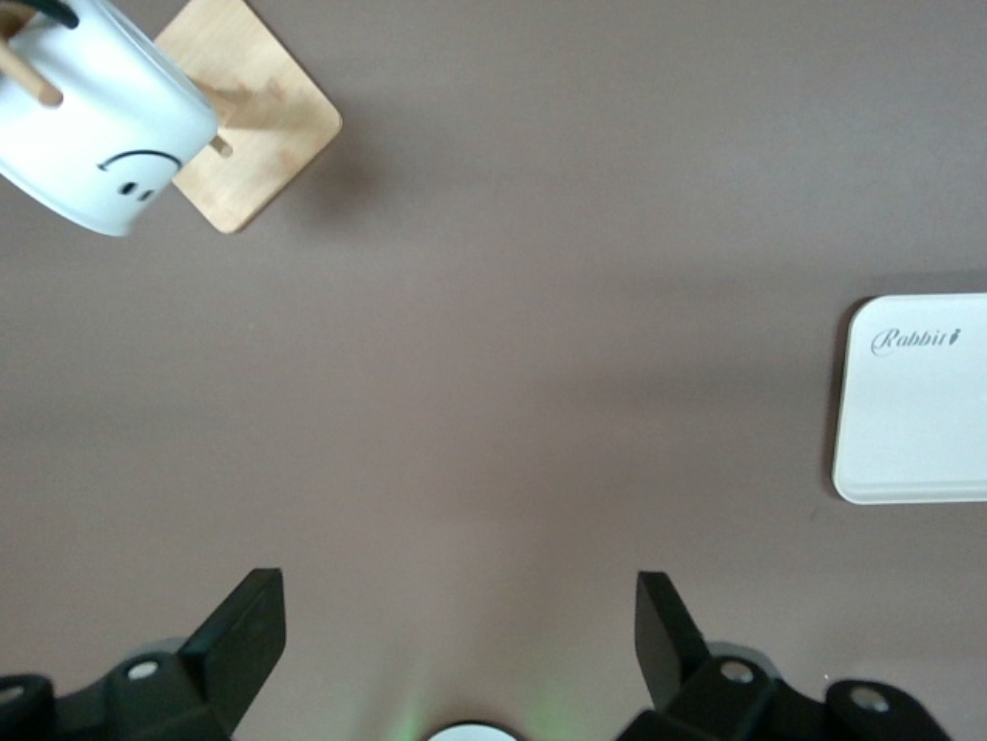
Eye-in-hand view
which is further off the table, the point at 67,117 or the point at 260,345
It's the point at 67,117.
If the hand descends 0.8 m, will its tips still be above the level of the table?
no
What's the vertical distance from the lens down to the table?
It's 0.595 m up.
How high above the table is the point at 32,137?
Its height is 0.306 m.
